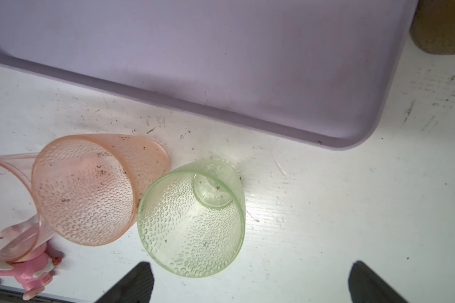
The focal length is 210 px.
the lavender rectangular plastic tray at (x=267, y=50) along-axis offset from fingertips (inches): 6
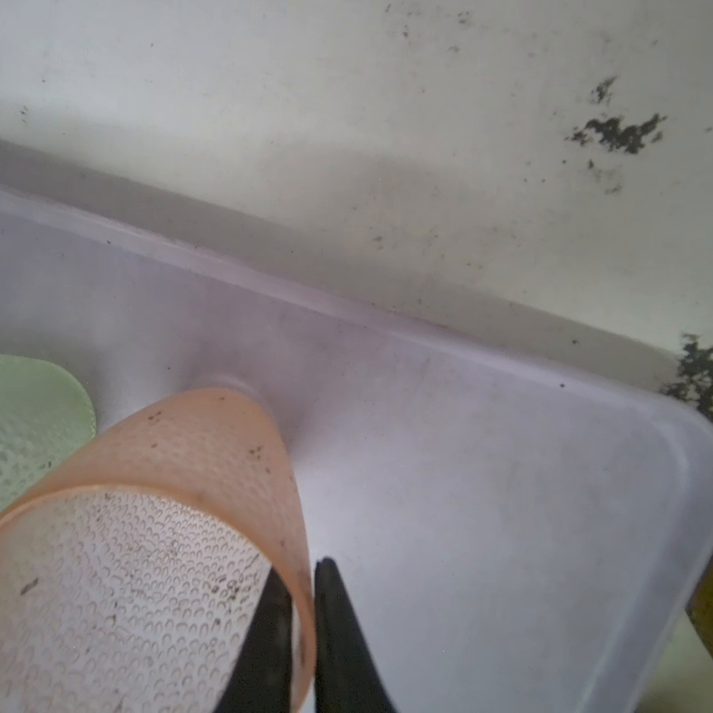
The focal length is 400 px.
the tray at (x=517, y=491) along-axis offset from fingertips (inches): 2
